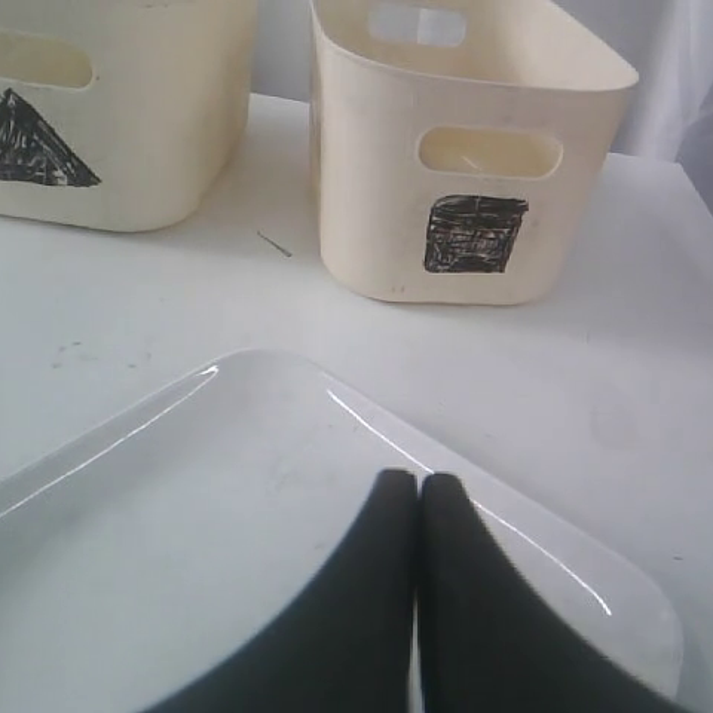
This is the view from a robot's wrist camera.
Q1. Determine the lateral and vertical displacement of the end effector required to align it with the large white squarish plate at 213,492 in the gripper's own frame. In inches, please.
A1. 3.2in to the left and 3.7in down

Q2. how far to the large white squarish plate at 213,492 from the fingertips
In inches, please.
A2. 7.9in

